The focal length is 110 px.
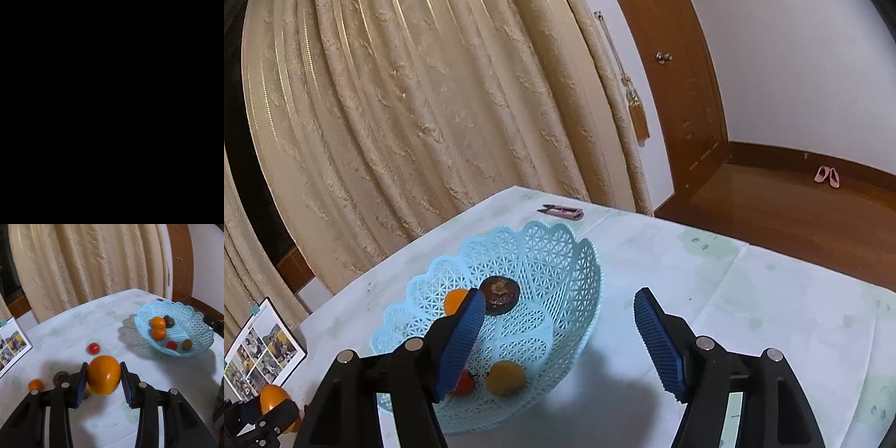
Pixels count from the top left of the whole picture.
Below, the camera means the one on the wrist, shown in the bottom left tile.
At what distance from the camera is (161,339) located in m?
0.24

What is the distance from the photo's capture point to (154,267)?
72.8 centimetres

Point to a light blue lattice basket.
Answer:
(196, 327)

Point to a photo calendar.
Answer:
[1,349]

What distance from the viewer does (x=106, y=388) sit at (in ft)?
0.30

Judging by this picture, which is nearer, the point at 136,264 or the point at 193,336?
the point at 193,336

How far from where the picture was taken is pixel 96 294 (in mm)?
725

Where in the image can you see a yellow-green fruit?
(187,344)

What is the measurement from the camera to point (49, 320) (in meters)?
0.39

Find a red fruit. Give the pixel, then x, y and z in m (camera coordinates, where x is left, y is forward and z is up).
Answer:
(172,345), at (-0.133, 0.207, -0.020)

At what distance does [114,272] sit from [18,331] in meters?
0.73

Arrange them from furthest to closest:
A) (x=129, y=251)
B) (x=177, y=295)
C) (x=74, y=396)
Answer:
(x=177, y=295) > (x=129, y=251) > (x=74, y=396)

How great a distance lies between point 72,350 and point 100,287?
1.796 ft

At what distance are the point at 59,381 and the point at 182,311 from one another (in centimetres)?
38.0

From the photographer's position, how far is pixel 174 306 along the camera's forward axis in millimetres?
287

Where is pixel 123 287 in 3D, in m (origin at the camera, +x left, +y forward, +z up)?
(-0.098, 0.807, 0.397)

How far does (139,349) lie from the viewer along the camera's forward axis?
0.798 feet

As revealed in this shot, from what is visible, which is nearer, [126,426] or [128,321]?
[126,426]

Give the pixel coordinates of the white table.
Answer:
(70, 330)

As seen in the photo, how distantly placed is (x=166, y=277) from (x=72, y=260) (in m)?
0.83

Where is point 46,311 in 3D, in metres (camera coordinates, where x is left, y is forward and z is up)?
(0.422, 0.578, 0.160)

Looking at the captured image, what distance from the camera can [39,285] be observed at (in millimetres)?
469

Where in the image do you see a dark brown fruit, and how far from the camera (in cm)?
(169, 321), 26.3 cm
